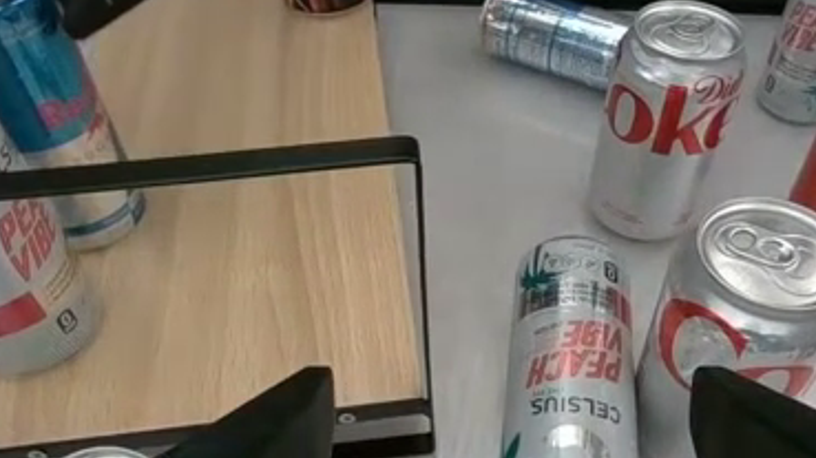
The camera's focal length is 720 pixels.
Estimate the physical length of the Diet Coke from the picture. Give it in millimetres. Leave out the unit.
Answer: 128
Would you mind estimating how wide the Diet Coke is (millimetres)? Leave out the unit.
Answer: 60
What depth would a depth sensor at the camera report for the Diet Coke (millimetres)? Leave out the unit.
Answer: 345
